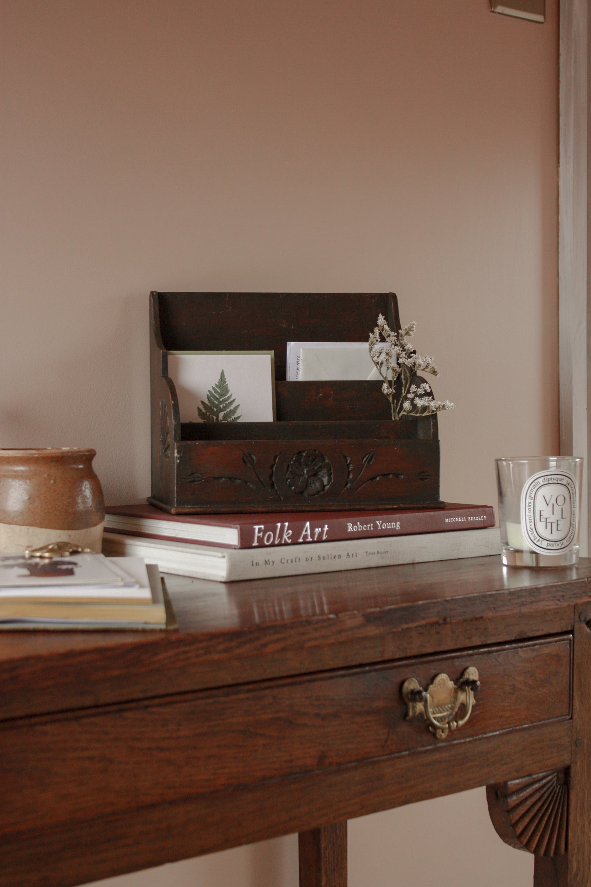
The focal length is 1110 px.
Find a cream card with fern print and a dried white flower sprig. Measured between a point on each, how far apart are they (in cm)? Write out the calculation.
Cream card with fern print: at (224, 385), depth ≈ 104.9 cm
Dried white flower sprig: at (404, 371), depth ≈ 105.4 cm
Gap in the image plane ≈ 17.1 cm
Depth gap = 105.4 - 104.9 = 0.5 cm
Straight-line distance = √(gap in the image plane² + depth gap²) = √(17.1² + 0.5²) = 17.1 cm
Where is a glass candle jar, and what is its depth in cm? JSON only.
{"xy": [540, 510], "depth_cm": 93.3}
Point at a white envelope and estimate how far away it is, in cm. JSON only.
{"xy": [336, 362], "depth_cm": 107.7}
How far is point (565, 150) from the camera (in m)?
1.31
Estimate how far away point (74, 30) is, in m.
1.06
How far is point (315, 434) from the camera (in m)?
1.00
